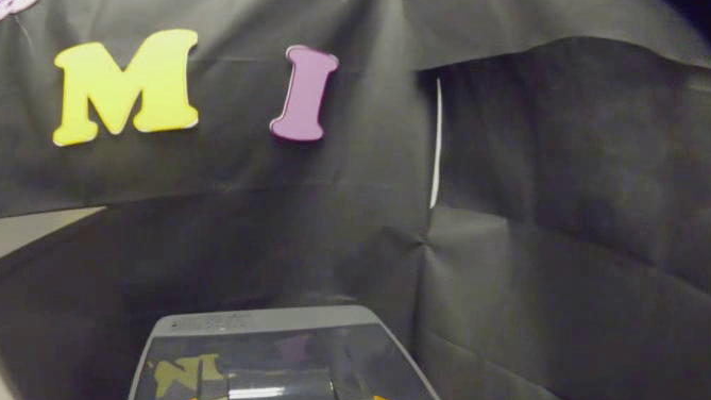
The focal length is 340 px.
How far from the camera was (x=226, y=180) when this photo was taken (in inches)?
31.44

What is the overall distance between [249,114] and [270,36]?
0.257 meters

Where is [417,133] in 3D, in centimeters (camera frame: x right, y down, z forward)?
(16.5, -20.5, 88.2)

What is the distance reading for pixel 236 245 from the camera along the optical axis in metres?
0.839

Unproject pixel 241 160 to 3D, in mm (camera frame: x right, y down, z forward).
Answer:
(-270, -120, 805)

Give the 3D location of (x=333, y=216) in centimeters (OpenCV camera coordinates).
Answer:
(-5.9, 5.0, 92.1)

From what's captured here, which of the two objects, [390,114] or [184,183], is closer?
[184,183]

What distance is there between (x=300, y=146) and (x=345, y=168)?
13.9cm

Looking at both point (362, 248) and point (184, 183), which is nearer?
point (184, 183)

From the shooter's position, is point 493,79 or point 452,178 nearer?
point 493,79

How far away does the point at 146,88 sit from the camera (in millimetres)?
651

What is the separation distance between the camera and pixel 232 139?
78.3cm

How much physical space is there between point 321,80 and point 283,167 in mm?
288

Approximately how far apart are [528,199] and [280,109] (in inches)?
24.14

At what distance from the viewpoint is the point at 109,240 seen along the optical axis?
0.683 m

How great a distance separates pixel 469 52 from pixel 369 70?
313 mm

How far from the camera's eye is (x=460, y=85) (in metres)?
0.796

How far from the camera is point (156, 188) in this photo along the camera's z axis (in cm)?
72.0

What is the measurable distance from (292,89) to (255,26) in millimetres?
232

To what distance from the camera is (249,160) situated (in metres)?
0.812

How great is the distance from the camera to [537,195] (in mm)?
624
